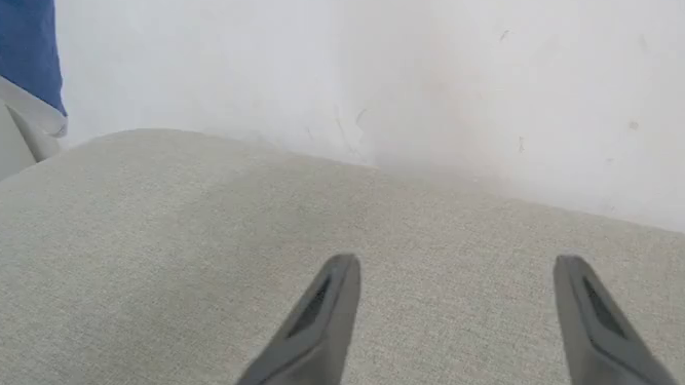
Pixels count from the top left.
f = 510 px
Please tell me the depth of the surface at [389, 273] as seen from the camera. Tell me briefly.
Roughly 15.0 inches.
I want to know how far the surface at [3, 307] is from the camera. Tell me briefly.
Around 16.5 inches.
Work out how far the surface at [192, 142] is from the camera's viewpoint. Tell me briefly.
Roughly 26.7 inches.
depth from camera for the surface at [161, 60]
Tell me briefly.
Depth: 34.8 inches.
